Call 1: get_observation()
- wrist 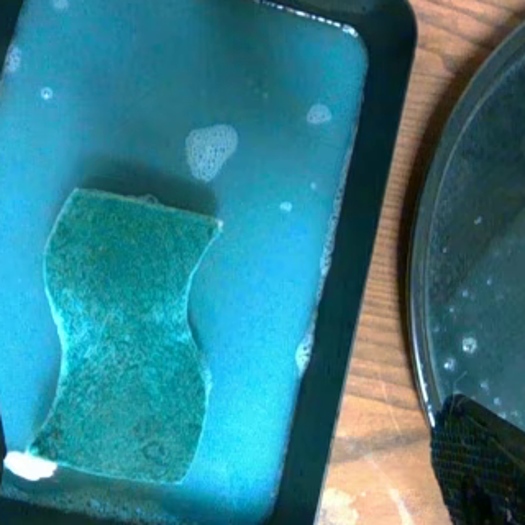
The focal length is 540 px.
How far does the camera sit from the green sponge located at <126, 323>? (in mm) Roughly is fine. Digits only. 243
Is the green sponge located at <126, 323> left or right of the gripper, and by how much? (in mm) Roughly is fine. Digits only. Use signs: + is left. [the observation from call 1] +42
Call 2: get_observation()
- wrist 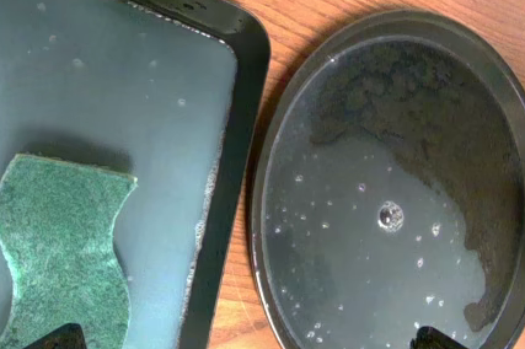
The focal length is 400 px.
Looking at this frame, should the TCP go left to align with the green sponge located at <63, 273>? yes
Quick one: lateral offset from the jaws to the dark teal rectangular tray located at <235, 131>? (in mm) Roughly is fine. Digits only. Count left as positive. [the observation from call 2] +10
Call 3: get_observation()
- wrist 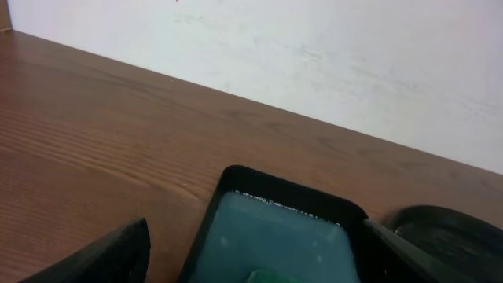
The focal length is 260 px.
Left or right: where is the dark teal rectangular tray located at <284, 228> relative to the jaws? right
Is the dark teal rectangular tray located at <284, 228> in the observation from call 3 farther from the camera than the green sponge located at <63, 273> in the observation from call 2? yes
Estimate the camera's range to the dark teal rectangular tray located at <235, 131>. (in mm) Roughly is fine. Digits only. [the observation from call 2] 280
